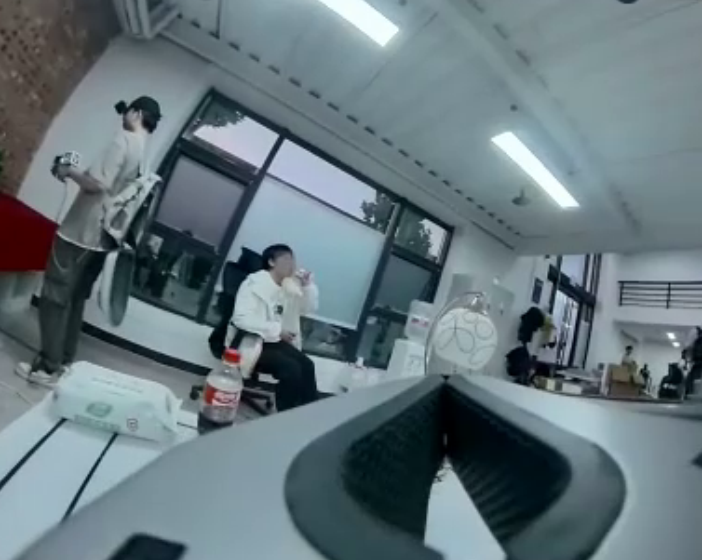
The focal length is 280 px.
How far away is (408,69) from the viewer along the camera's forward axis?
72.57 inches

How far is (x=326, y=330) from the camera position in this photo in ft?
10.802

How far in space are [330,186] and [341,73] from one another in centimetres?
128.6

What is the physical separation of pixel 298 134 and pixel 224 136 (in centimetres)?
80.4

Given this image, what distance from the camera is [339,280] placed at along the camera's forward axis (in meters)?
3.341

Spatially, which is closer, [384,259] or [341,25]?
[341,25]

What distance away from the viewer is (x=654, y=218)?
1933 millimetres

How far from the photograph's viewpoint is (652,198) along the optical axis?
5.551 feet

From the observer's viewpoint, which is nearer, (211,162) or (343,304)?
(211,162)

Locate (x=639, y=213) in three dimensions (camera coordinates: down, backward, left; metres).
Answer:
(-0.669, -1.998, -3.123)

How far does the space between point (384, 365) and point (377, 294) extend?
0.922 metres

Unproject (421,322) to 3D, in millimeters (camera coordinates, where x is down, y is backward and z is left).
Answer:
(477, -3000, -745)

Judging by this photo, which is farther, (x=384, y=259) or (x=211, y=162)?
(x=384, y=259)

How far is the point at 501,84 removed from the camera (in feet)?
5.099

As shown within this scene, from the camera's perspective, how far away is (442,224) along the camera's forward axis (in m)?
3.833

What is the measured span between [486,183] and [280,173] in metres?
2.393

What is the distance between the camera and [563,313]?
407.9 centimetres

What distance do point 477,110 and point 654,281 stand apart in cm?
513.2

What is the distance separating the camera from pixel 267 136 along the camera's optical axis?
9.560ft

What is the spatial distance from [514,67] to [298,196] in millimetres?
2453

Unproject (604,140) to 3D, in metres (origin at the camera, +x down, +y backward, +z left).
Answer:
(-1.107, -1.477, -1.969)
